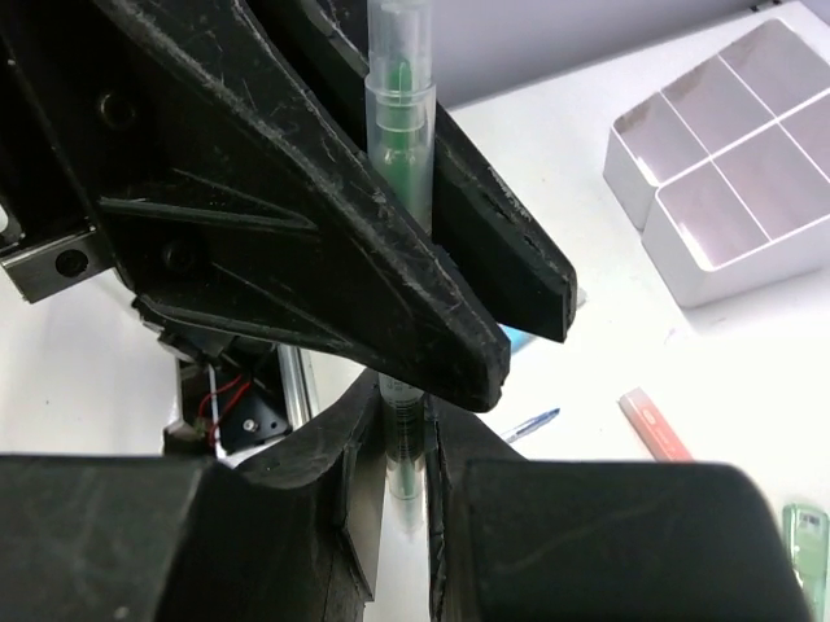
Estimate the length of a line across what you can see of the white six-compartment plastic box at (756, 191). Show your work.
Physical size ≈ 21.3 cm
Edge pixels: (689, 73), (803, 272)
Size in pixels = √((803 − 689)² + (272 − 73)²) = 229 px
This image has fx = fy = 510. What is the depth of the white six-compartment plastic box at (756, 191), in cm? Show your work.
Distance = focal length × physical size ÷ size in pixels = 510 × 21.3 ÷ 229 = 47.4 cm
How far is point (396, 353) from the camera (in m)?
0.086
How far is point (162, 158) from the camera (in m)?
0.095
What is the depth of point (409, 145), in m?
0.076
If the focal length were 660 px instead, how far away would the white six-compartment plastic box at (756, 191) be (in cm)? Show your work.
Distance = focal length × physical size ÷ size in pixels = 660 × 21.3 ÷ 229 = 61.4 cm
